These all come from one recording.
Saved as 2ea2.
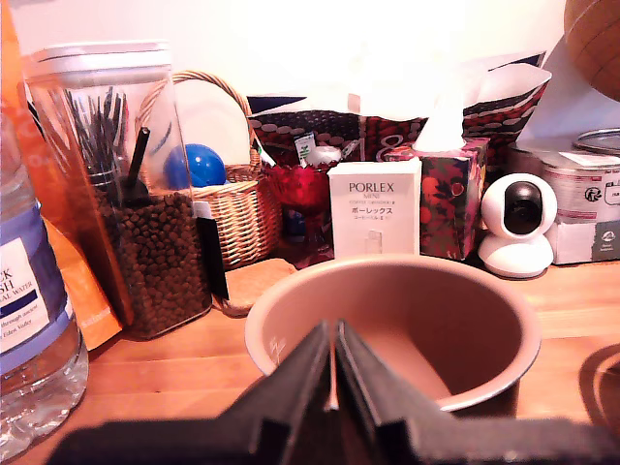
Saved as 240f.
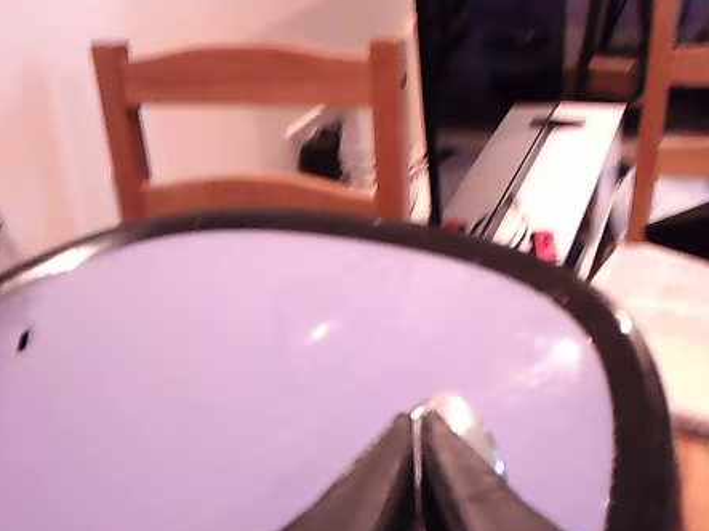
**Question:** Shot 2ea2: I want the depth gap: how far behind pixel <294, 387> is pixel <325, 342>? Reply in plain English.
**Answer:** About 2.4 cm further away.

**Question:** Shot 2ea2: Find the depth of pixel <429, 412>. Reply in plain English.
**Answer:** Around 7.9 cm.

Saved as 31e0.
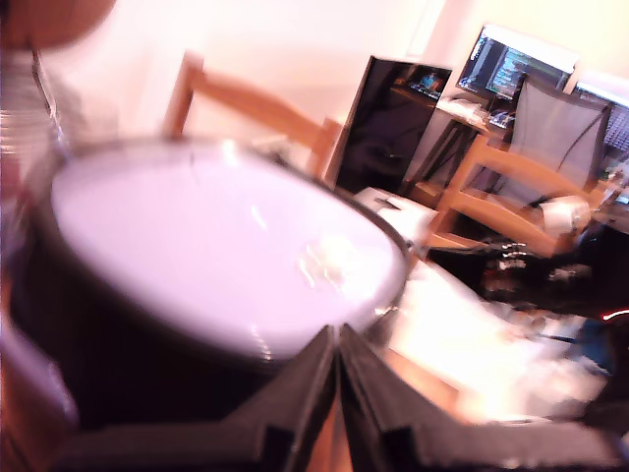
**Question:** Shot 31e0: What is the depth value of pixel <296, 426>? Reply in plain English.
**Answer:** Maybe 7.9 cm.

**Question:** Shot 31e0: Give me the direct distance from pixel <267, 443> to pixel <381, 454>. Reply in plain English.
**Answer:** Roughly 2.7 cm.

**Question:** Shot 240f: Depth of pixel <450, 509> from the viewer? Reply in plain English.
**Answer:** Somewhere near 9.5 cm.

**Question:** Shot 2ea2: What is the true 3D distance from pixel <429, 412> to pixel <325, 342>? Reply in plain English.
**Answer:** approx 3.9 cm

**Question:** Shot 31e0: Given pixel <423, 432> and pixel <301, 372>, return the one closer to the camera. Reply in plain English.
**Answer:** It's pixel <423, 432>.

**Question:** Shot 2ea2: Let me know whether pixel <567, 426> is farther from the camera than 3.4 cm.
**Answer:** Yes.

